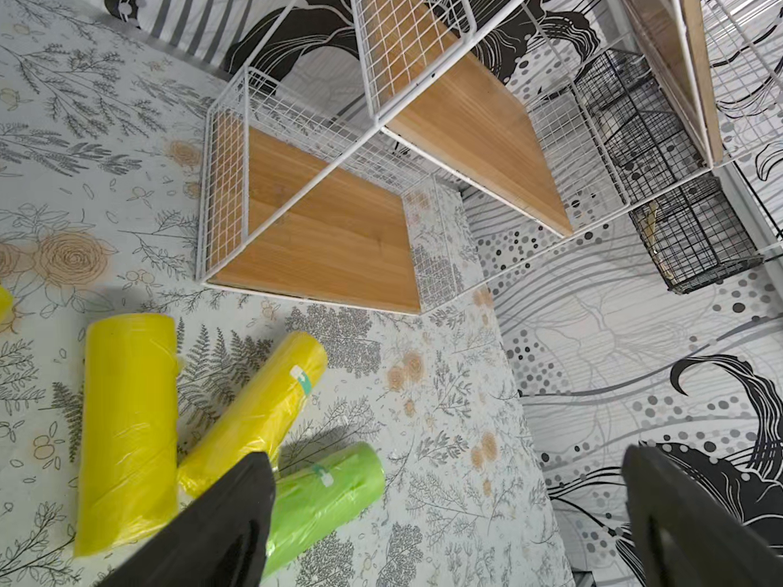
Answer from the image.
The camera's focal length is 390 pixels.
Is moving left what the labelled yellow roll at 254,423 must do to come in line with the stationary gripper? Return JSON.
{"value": false}
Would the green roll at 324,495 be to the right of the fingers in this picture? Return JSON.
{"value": false}
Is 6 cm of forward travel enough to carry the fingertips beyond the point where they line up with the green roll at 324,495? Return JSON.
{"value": false}
